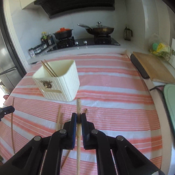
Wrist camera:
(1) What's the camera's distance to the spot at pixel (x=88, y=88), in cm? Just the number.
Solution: 35.7
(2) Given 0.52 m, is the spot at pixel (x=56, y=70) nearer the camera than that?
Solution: Yes
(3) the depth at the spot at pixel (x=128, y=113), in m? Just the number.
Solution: 0.254
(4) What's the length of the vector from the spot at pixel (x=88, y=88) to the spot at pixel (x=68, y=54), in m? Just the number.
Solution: 0.462
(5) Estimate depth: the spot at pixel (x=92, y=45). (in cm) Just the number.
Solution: 68.5
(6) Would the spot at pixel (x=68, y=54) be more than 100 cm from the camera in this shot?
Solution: No
